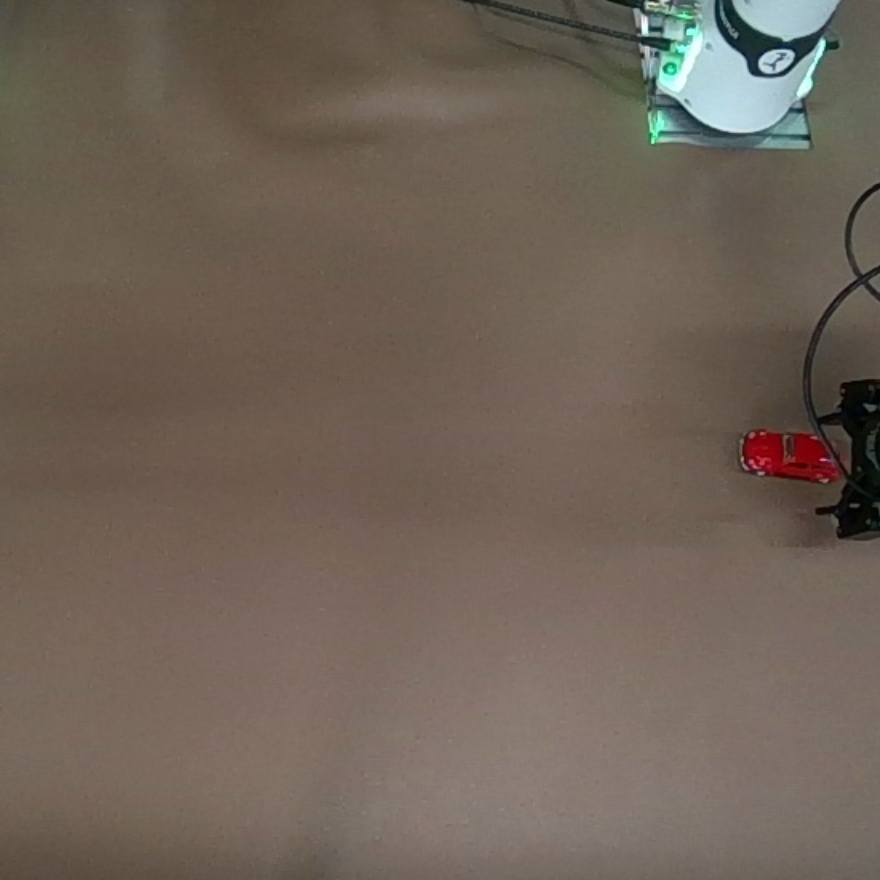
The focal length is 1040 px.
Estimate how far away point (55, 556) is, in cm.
108.1
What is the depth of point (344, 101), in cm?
124.4
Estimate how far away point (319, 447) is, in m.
1.120
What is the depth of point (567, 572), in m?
1.076
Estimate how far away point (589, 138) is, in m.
1.241
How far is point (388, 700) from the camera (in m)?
1.034
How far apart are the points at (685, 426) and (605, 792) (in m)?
0.399
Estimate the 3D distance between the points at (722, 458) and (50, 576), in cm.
72.1
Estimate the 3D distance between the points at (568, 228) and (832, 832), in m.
0.691
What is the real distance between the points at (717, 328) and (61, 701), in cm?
81.3
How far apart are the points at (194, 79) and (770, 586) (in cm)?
86.9
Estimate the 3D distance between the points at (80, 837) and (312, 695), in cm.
26.0
